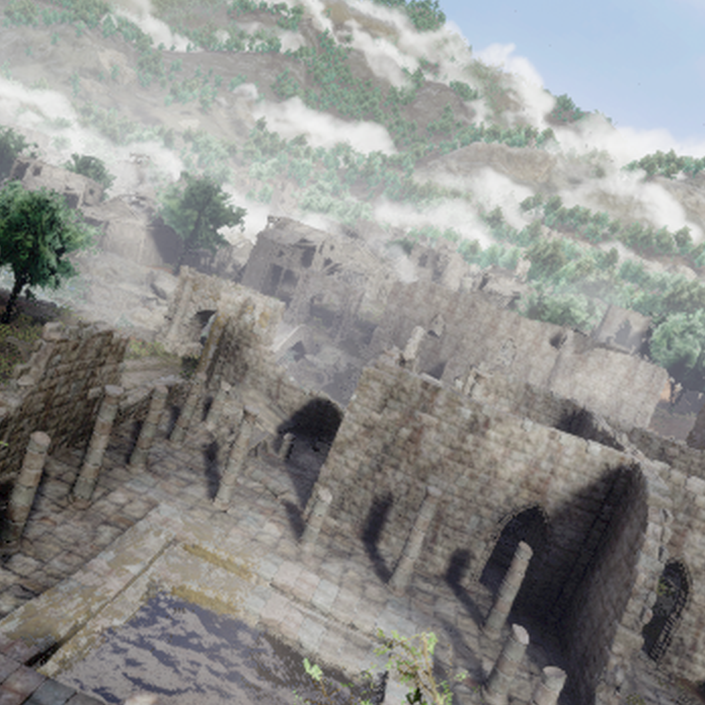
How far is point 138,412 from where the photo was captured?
29098 millimetres

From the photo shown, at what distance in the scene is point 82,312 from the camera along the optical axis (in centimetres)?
5154

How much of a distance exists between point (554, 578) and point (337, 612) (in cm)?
934

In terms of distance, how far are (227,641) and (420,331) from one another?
2391 centimetres

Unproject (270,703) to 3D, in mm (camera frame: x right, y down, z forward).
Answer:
(-2021, 8577, 16179)

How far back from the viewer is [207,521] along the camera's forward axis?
21.9 m

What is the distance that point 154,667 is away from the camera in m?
16.0

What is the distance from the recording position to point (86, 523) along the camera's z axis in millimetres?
20069

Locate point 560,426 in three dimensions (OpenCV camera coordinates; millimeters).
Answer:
(10598, 3775, 33480)

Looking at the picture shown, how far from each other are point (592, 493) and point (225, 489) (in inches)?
528

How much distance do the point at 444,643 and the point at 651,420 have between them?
61933mm

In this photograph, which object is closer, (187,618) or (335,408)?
(187,618)

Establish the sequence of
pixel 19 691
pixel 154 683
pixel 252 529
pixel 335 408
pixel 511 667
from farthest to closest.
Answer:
pixel 335 408 > pixel 252 529 > pixel 511 667 > pixel 154 683 > pixel 19 691

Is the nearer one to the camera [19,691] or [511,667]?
[19,691]

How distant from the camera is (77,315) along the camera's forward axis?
5089cm

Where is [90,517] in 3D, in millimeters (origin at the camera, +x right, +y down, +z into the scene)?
(-8234, 5163, 20440)

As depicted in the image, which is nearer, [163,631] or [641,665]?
[163,631]

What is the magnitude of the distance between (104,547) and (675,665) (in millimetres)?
20664

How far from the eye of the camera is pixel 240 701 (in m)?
15.9

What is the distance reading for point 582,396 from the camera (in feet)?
230

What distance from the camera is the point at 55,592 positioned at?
16259 millimetres

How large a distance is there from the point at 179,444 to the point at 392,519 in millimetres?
9522

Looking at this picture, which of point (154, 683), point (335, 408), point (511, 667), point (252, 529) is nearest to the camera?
point (154, 683)
